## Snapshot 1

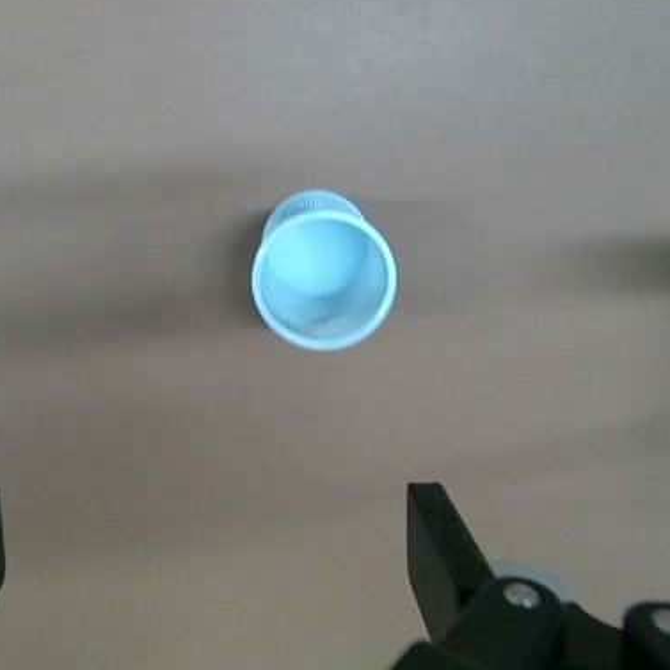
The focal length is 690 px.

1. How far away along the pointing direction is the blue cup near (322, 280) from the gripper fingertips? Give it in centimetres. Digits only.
35.0
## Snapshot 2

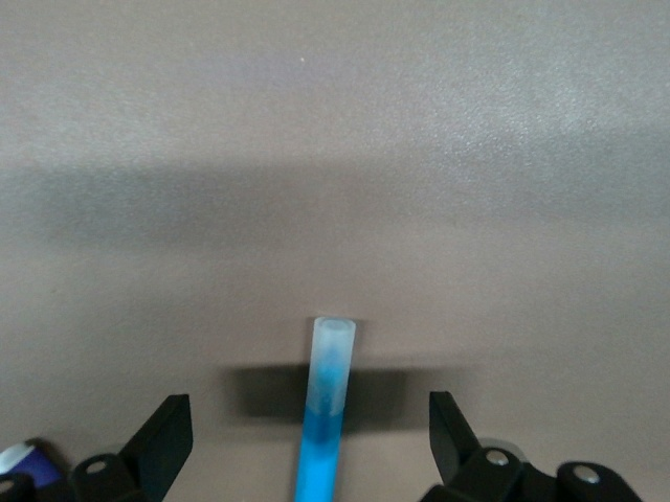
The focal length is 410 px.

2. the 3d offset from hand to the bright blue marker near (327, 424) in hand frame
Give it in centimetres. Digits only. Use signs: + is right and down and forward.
(0.7, 0.3, -1.3)
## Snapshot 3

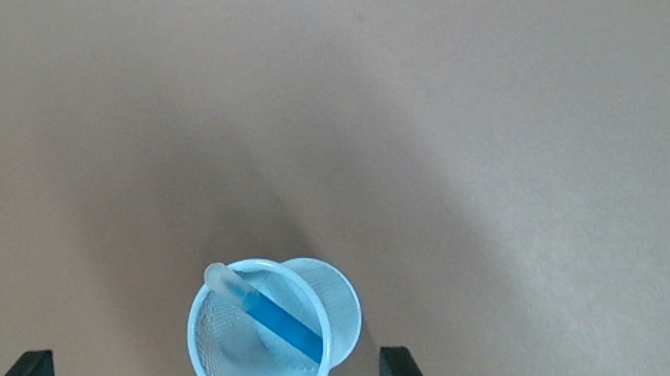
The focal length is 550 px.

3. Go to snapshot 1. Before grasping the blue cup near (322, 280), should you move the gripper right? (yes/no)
yes
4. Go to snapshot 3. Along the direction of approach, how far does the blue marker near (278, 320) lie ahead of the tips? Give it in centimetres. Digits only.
16.4
